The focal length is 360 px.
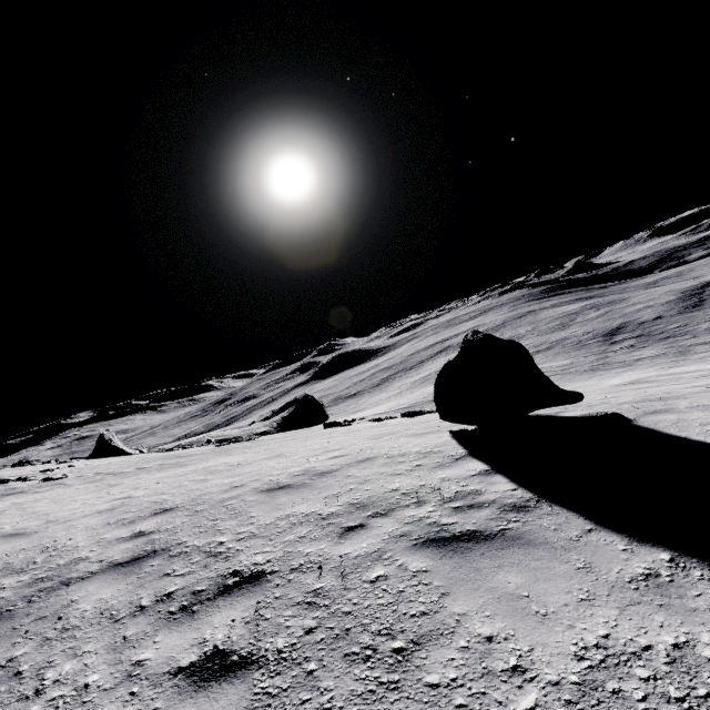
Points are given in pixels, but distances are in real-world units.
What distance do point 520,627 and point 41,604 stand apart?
5.30 meters

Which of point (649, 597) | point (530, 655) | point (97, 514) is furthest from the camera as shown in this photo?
point (97, 514)

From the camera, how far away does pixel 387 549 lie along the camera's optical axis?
3.79 meters

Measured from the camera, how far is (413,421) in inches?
527

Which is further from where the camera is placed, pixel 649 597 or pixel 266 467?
pixel 266 467

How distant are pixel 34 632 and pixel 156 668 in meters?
1.96

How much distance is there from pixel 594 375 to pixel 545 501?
2171cm

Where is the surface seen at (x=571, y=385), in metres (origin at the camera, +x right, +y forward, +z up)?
(12.12, 19.84, -1.71)

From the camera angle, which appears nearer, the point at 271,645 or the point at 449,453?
the point at 271,645

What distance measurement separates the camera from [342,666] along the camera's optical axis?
249 centimetres

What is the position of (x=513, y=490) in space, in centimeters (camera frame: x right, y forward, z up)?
(203, 455, -174)

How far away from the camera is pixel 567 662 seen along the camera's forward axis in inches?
85.3

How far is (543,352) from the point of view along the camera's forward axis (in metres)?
39.8

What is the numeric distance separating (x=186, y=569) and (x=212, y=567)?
0.36 metres

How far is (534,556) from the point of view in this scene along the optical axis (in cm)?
318

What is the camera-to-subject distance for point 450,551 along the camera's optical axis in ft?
11.5

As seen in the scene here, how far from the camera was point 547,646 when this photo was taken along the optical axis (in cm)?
230

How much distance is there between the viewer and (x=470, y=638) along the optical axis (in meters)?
2.48

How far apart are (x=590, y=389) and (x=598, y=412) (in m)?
9.88

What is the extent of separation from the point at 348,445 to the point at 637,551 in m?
7.43

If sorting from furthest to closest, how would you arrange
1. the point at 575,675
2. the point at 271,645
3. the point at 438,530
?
the point at 438,530 > the point at 271,645 > the point at 575,675

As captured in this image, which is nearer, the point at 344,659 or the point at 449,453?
the point at 344,659

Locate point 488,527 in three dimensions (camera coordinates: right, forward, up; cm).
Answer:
(143, 379, -184)
